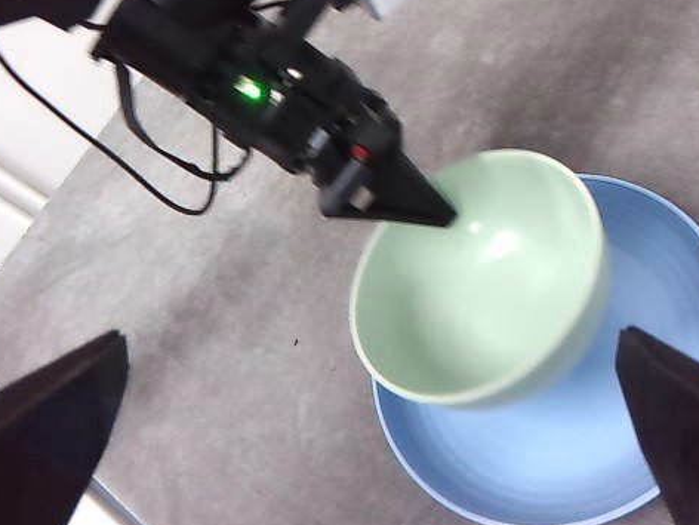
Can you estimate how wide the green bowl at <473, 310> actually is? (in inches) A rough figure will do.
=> The real-world width of the green bowl at <473, 310> is close to 5 in.
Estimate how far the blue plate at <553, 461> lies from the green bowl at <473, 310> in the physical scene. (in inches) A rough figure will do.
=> The estimated distance from the blue plate at <553, 461> to the green bowl at <473, 310> is 3 in.
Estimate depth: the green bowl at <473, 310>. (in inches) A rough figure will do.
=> The camera is separated from the green bowl at <473, 310> by 15 in.
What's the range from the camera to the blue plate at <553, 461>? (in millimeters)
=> The blue plate at <553, 461> sits 336 mm from the camera.
